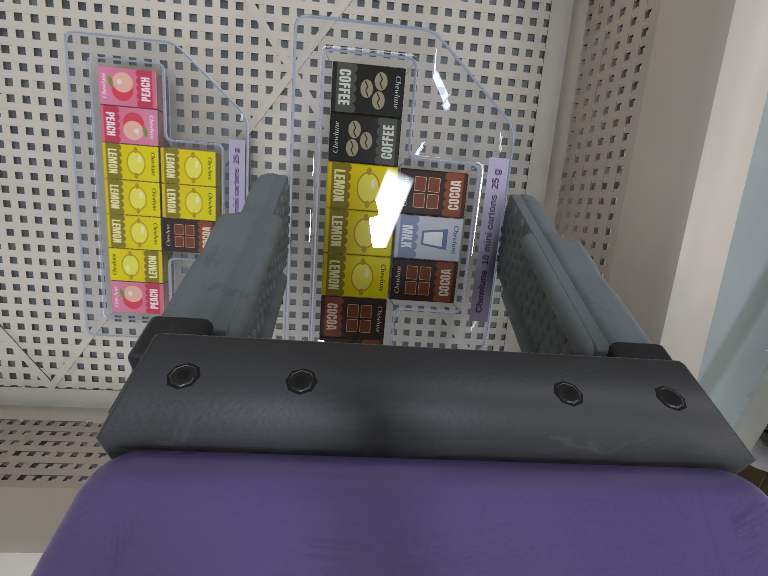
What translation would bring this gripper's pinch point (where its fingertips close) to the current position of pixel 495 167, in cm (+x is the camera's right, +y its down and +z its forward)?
(3.6, -1.7, -0.6)

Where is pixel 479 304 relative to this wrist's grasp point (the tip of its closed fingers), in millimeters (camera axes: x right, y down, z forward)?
(33, 33, 5)

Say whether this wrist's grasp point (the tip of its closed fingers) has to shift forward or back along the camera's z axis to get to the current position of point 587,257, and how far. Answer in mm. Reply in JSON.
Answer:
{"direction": "back", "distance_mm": 36}

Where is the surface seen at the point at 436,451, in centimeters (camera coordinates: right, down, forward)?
(0.7, 2.3, 5.6)

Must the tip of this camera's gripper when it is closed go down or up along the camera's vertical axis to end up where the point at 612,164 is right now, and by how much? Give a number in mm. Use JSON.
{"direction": "up", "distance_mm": 27}

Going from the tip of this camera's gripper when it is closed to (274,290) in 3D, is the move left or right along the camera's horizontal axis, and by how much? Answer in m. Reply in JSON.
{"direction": "left", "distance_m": 0.040}

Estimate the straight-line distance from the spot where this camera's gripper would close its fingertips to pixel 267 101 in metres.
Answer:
0.10

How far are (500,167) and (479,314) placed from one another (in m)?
0.06

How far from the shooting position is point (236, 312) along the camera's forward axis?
0.283ft

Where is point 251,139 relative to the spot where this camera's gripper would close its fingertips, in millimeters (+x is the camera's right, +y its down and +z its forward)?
(-72, -49, 51)

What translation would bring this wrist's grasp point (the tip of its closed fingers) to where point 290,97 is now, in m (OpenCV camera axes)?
(-0.052, -0.069, 0.048)

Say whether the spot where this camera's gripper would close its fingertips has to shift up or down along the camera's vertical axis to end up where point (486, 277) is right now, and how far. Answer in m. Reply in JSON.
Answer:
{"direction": "down", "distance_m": 0.023}

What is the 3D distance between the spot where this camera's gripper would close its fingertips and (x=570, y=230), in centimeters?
10.0

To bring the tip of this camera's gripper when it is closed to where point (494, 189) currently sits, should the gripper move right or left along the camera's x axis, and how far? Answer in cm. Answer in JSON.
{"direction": "right", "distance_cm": 3.6}

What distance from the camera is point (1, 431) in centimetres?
20.7

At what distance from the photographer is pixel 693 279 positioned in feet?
0.47

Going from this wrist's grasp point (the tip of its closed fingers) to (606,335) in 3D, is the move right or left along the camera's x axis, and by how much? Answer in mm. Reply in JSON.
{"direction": "right", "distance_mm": 46}

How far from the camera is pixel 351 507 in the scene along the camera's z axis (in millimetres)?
48
